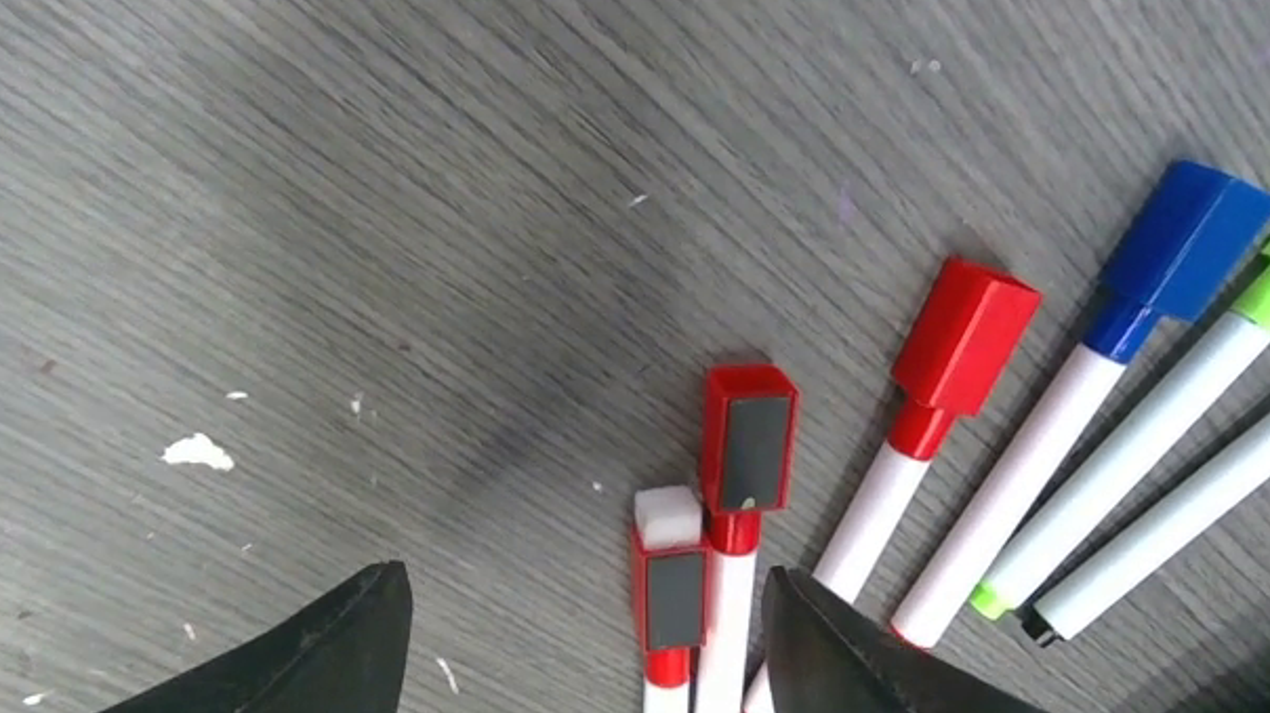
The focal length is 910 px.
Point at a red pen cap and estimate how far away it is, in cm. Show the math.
Pixel: (978, 312)
Endpoints: (900, 451), (998, 272)
Apparent size = √((998 − 900)² + (451 − 272)²) = 204 px
Physical size ≈ 3.4 cm
Distance = focal length × physical size / apparent size = 910 × 3.4 / 204 = 15.2 cm
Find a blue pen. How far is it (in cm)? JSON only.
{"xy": [1207, 211], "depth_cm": 14.4}
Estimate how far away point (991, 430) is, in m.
0.17
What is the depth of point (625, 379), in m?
0.15
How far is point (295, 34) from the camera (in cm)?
12.1
